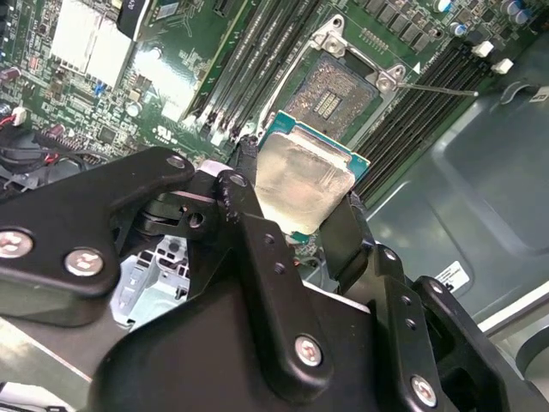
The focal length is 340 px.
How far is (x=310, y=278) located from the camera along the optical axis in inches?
13.47

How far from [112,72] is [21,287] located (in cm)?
22.1

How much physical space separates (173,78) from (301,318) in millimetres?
222

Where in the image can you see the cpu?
[304,176]

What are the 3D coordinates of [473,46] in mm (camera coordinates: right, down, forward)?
(128, -100, 214)

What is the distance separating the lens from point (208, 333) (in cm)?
6.3

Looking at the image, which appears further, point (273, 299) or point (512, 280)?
point (512, 280)

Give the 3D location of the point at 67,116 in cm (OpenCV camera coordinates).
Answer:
(-15.8, -6.8, 25.9)

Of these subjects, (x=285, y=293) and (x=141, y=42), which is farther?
(x=141, y=42)

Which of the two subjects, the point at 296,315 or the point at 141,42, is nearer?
the point at 296,315

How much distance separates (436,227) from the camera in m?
0.231

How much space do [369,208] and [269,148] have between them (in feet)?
0.625

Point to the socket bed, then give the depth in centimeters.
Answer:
(339, 90), 24.4 centimeters

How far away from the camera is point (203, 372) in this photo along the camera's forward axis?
2.22 inches

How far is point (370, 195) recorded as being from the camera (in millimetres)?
293

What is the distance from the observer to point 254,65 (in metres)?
0.235

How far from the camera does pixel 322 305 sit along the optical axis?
3.34 inches

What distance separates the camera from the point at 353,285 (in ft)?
0.376

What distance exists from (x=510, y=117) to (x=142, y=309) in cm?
29.5
